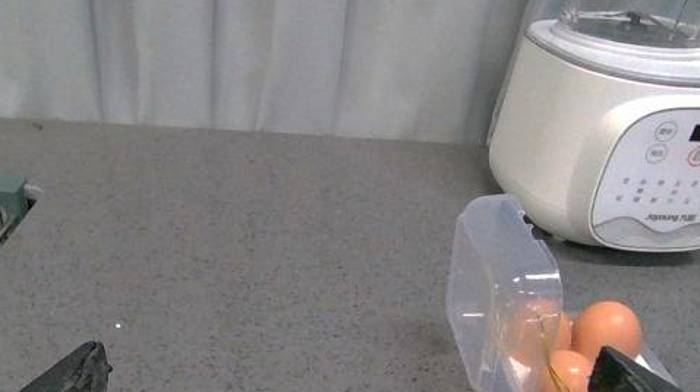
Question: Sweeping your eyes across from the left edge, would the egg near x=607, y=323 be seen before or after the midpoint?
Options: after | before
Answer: after

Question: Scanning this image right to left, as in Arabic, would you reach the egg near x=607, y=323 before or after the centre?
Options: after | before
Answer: before

